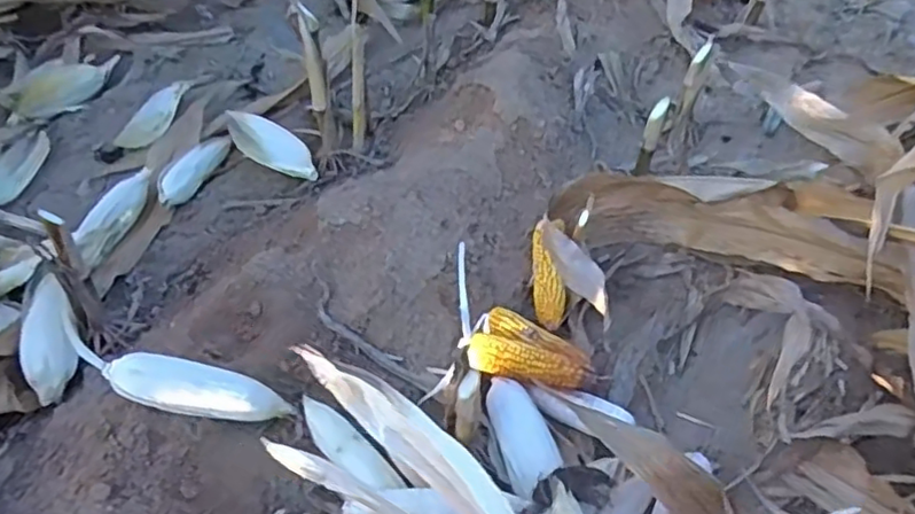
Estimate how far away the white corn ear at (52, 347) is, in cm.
94.2
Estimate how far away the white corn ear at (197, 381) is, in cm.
85.2
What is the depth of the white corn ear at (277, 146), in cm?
130.3
